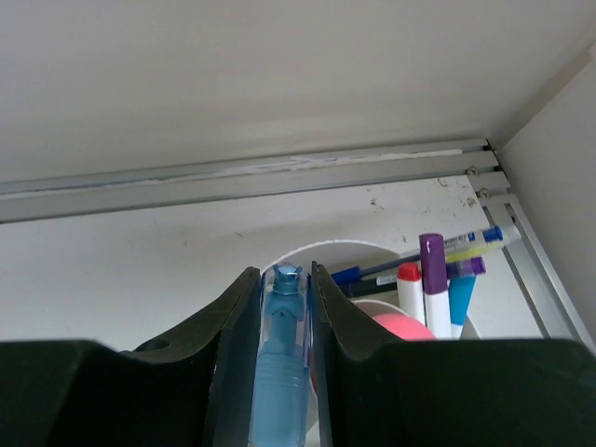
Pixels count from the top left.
Input: Depth estimate for the spot at <439, 217>, please. No need to be exact.
Output: 35 centimeters.
Input: How far off is the spot at <170, 118> from the spot at <207, 57>? No need to be exact.
Output: 7 centimeters.
Input: What's the range from the camera to the spot at <170, 118>? No need to be exact.
Output: 30 centimeters.
Input: Could you estimate how far the spot at <495, 192> is from the camera? No need to be exact.
Output: 40 centimeters.
Input: Compute the depth of the spot at <423, 78> in camera coordinates. No need to be exact.
Output: 32 centimeters.
